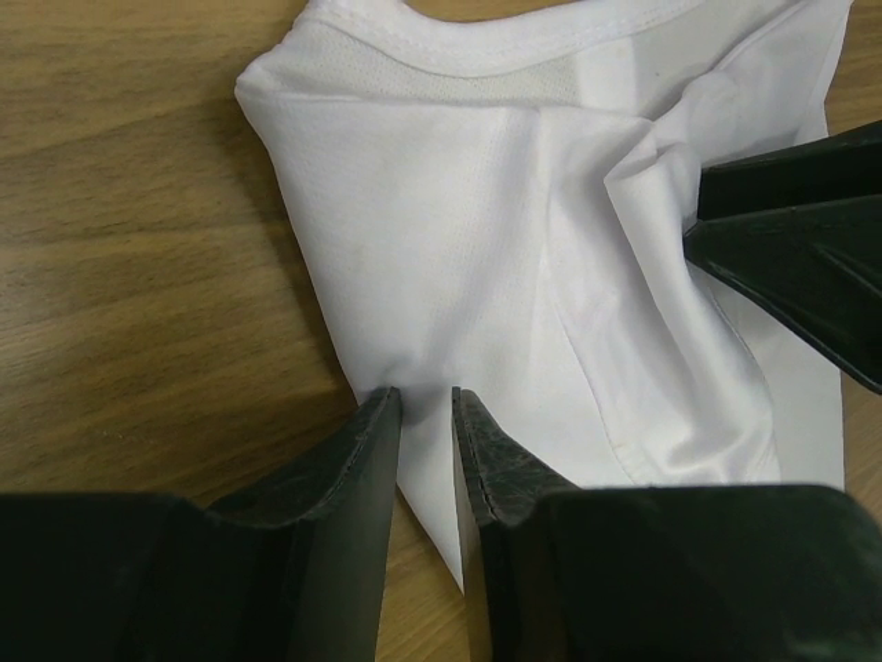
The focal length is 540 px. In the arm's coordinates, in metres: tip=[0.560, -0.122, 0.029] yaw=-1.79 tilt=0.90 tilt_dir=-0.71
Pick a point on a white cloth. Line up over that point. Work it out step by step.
White cloth: at (488, 179)
Spot straight below the gripper: (418, 395)
Error right in the image ≈ 0.021 m
Error up in the image ≈ 0.060 m
Image right, in the arm's axes = (cos(yaw), sin(yaw)) = (cos(-1.79), sin(-1.79)) = (-0.217, -0.976)
Image up, in the arm's axes = (-sin(yaw), cos(yaw)) = (0.976, -0.217)
Move = error right · image right + error up · image up = 0.021 · (-0.217, -0.976) + 0.060 · (0.976, -0.217) = (0.054, -0.034) m
New position = tip + move = (0.560, -0.122) + (0.054, -0.034) = (0.614, -0.156) m
Length of the move = √(0.054² + (-0.034)²) = 0.064 m
Lined up to begin with (within 0.02 m)? 0.064 ≥ 0.02, so no
